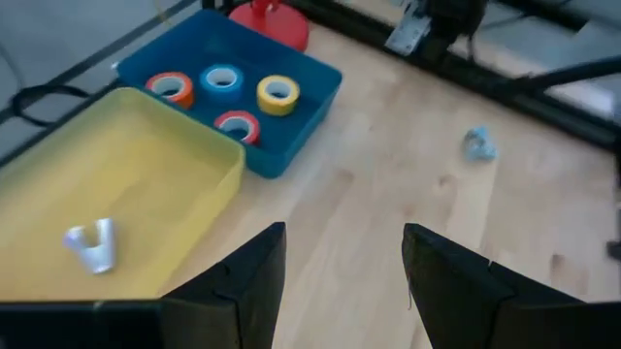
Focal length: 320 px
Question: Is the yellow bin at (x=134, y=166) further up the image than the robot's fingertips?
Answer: yes

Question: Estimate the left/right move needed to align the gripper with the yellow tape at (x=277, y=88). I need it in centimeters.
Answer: left 6.6

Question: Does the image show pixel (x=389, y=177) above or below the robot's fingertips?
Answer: above

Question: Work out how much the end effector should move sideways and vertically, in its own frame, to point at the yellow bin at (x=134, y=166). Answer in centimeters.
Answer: left 24.0, down 6.7

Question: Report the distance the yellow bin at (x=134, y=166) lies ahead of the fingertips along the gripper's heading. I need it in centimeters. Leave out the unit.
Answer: 28.3

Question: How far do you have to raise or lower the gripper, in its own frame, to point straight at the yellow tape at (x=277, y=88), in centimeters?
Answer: up 2.0

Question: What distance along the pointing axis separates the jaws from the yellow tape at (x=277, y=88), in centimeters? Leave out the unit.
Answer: 39.6

